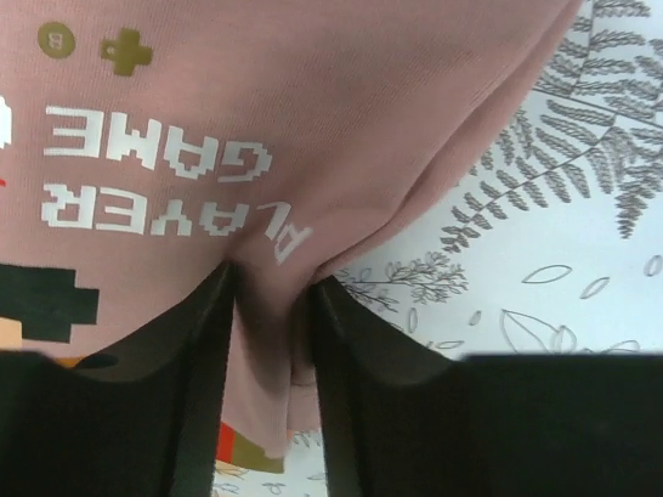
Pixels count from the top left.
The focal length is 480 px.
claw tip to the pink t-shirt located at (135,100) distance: 6.8 cm
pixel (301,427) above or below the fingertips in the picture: below
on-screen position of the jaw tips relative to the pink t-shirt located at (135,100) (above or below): below
